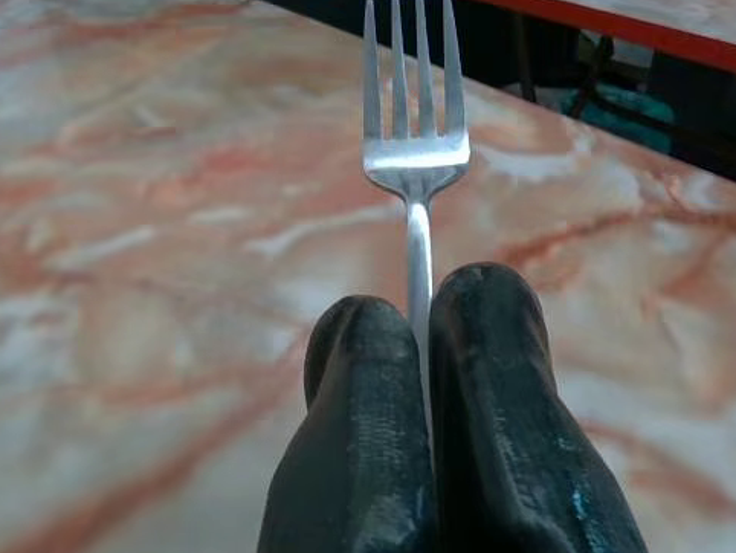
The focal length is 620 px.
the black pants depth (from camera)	no black pants visible
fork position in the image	<417, 159>
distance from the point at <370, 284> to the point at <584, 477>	6.0 in
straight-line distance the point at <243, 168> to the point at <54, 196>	3.1 in
